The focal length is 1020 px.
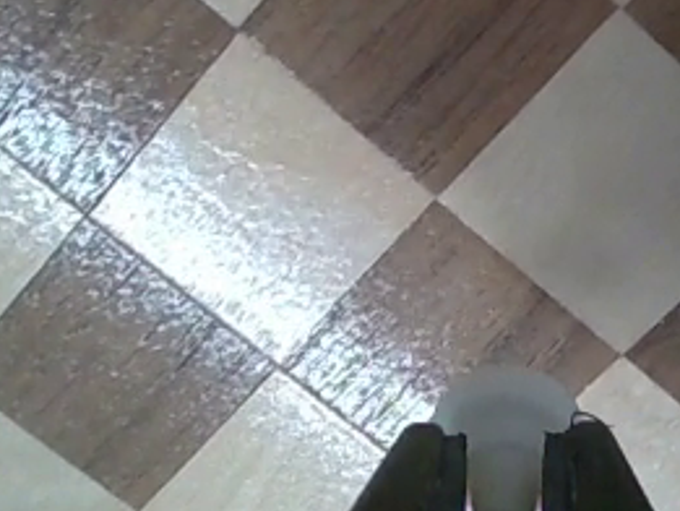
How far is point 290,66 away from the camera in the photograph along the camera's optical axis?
0.380ft

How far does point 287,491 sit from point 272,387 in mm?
16

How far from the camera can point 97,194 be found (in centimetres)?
12.7

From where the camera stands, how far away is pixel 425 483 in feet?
0.25

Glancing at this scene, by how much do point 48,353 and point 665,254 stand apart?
0.256ft

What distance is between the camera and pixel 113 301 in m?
0.13

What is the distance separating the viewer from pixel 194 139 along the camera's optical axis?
0.12 meters

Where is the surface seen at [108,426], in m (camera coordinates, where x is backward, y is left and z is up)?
(-0.141, 0.029, -0.021)

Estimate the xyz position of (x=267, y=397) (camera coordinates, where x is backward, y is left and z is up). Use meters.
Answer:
(-0.135, 0.009, -0.017)

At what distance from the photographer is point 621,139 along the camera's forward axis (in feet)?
0.37

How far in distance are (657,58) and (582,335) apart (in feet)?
0.12

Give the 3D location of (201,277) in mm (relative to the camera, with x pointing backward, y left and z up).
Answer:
(-129, 16, -2)

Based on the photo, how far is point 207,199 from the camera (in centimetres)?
12.5

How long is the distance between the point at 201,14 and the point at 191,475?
61 millimetres

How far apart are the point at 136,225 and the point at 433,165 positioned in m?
0.04

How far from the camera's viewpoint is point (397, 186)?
119 mm

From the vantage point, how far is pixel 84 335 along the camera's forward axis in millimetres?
136

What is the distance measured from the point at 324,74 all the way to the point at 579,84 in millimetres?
29
